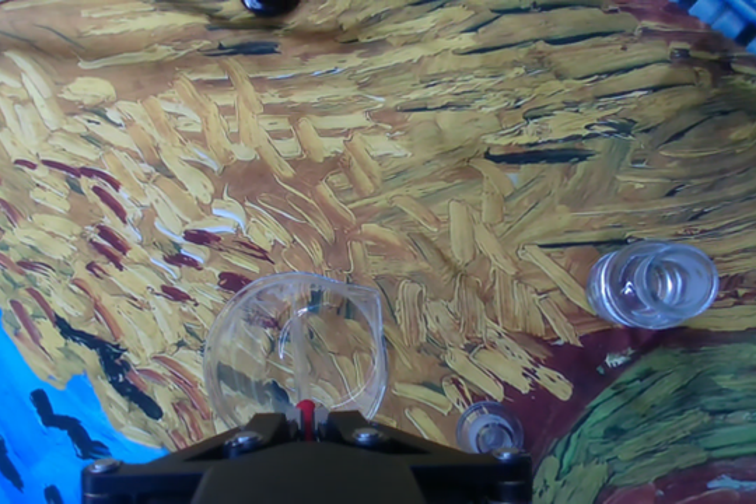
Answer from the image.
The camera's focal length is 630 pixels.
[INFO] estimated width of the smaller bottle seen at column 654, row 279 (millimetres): 44
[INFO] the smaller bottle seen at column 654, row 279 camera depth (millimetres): 313
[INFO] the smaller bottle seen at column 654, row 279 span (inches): 3
